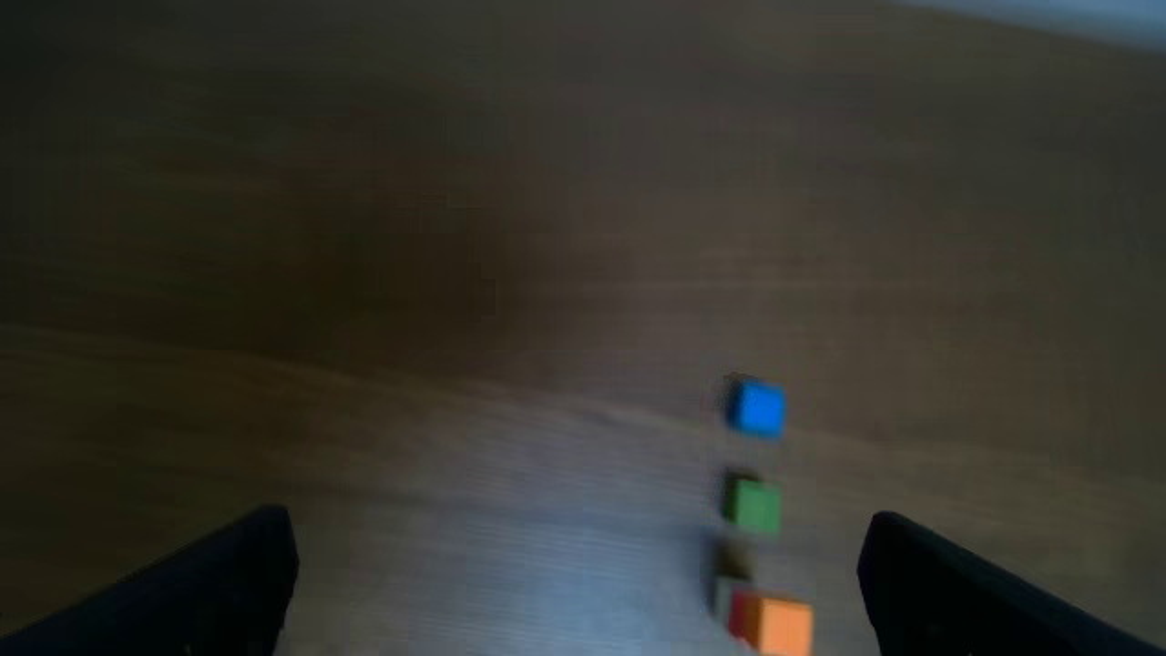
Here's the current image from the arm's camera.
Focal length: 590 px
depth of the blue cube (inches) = 15
